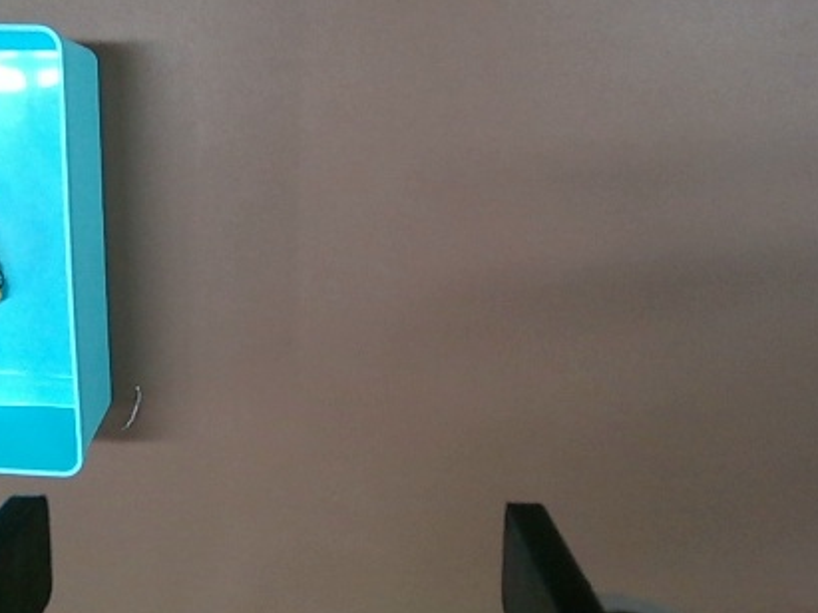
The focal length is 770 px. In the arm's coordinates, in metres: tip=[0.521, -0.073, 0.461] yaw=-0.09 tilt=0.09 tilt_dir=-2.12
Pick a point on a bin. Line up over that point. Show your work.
Bin: at (80, 247)
Spot straight below the gripper: (336, 236)
Error right in the image ≈ -0.181 m
Error up in the image ≈ 0.006 m
Image right, in the arm's axes = (cos(yaw), sin(yaw)) = (cos(-0.09), sin(-0.09)) = (0.996, -0.090)
Image up, in the arm's axes = (-sin(yaw), cos(yaw)) = (0.090, 0.996)
Move = error right × image right + error up × image up = -0.181 × (0.996, -0.090) + 0.006 × (0.090, 0.996) = (-0.180, 0.022) m
New position = tip + move = (0.521, -0.073) + (-0.180, 0.022) = (0.341, -0.051) m
Length of the move = √((-0.180)² + 0.022²) = 0.181 m
Lined up to begin with (within 0.02 m)? 0.181 ≥ 0.02, so no
